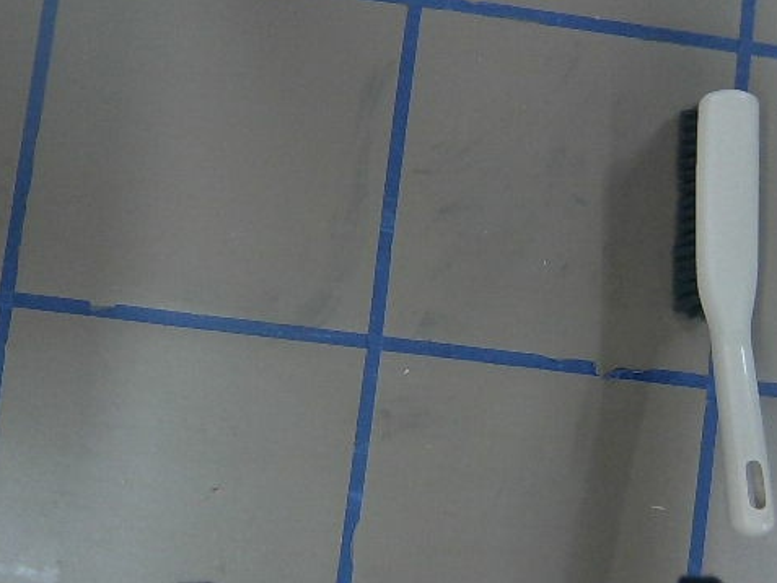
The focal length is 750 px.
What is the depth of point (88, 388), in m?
0.50
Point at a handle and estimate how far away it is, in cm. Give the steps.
Position in the image: (743, 438)
Opposite edges: (728, 334), (754, 534)
Span in pixels = √((754 − 728)² + (534 − 334)²) = 202 px
Real span ≈ 12.1 cm
Distance from the camera = focal length × real span ÷ span in pixels = 750 × 12.1 ÷ 202 = 44.9 cm
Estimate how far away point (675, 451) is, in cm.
52.3
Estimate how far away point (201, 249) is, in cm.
50.7
